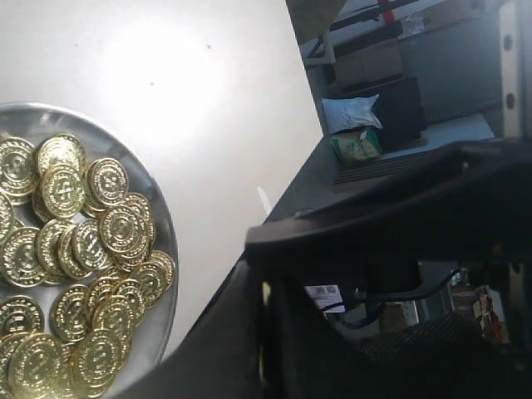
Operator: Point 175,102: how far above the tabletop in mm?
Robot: Around 0 millimeters
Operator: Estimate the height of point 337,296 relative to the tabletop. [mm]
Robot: Around 86 millimeters
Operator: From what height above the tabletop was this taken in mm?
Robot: Around 227 millimeters
